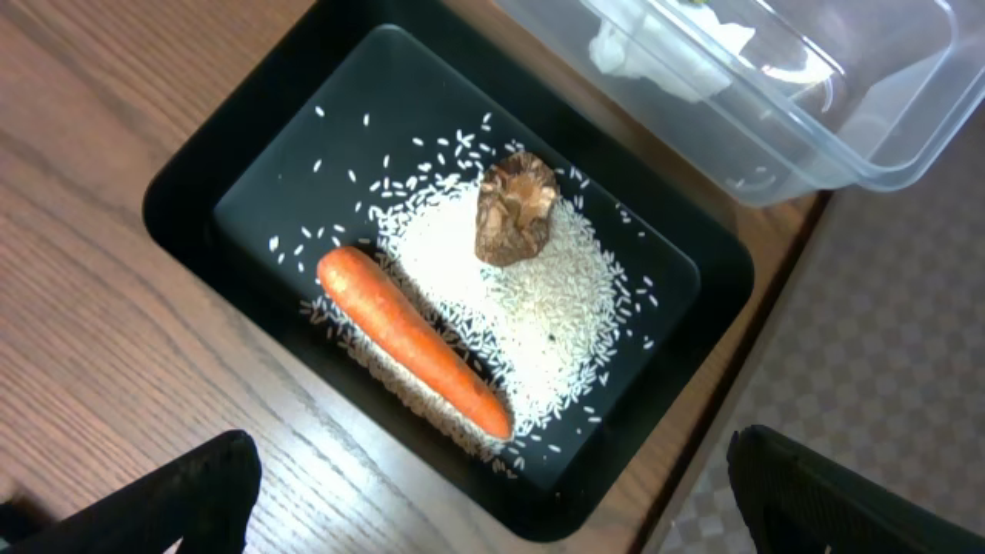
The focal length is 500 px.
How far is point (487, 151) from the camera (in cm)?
29.2
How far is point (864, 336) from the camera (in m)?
0.296
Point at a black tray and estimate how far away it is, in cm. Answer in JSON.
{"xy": [237, 191], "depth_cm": 28.3}
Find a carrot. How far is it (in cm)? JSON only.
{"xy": [357, 283], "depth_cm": 25.1}
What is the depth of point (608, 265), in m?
0.289
